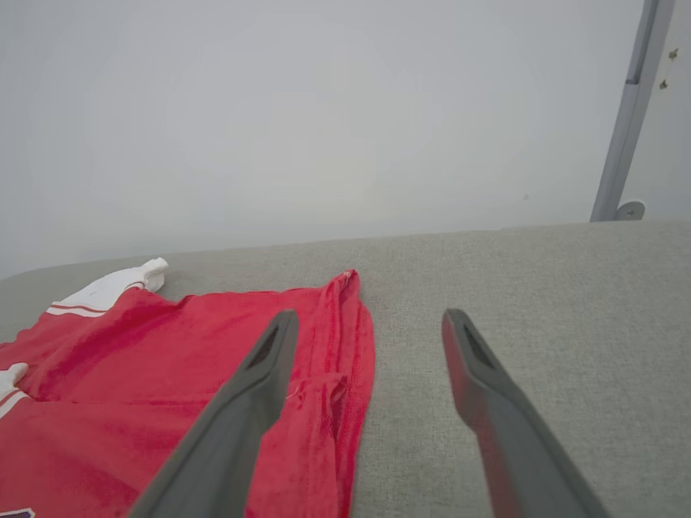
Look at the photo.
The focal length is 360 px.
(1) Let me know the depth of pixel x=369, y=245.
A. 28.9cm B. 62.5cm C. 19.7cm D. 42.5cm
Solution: D. 42.5cm
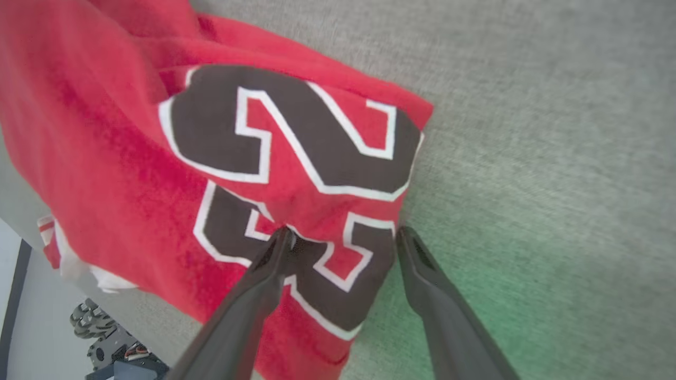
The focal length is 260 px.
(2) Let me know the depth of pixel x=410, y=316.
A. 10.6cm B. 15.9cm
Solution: A. 10.6cm
